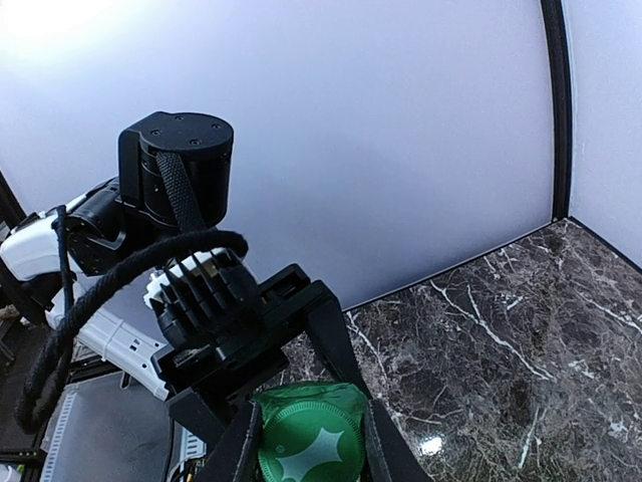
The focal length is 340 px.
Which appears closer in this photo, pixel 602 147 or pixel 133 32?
pixel 133 32

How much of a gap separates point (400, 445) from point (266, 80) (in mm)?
463

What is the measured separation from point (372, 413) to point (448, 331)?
467 mm

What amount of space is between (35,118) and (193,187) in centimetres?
44.3

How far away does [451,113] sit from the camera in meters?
0.503

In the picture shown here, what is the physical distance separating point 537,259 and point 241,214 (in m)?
0.531

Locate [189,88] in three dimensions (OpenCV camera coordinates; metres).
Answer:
(-0.169, -0.211, 0.422)

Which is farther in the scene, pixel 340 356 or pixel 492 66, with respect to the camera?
pixel 492 66

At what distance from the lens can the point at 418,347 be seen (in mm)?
492

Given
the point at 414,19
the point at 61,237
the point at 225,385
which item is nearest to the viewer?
the point at 225,385

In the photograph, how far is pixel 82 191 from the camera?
461 mm

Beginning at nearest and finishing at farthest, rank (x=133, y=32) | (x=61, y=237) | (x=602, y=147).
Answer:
1. (x=61, y=237)
2. (x=133, y=32)
3. (x=602, y=147)

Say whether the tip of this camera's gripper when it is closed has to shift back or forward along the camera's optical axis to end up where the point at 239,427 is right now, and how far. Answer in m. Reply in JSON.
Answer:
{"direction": "back", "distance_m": 0.018}

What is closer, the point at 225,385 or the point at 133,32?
the point at 225,385

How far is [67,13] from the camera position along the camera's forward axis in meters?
0.323

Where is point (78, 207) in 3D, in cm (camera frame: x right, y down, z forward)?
(-18.2, -2.7, 22.5)

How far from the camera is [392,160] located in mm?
527

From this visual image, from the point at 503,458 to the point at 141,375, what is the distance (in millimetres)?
455

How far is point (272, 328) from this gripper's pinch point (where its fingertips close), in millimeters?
83

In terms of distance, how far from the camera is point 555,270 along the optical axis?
504 mm

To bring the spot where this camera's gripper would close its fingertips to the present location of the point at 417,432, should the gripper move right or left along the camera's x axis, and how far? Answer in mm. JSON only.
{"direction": "right", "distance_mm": 136}

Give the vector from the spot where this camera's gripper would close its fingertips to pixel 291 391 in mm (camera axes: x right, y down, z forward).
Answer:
(-6, -7, 2)

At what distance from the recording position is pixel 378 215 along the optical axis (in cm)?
57.1

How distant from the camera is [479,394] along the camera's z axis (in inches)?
15.44

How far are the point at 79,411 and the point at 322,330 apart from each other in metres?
0.719

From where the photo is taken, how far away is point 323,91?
1.498 ft

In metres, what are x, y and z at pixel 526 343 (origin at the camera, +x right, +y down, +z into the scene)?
(0.315, 0.150, 0.422)
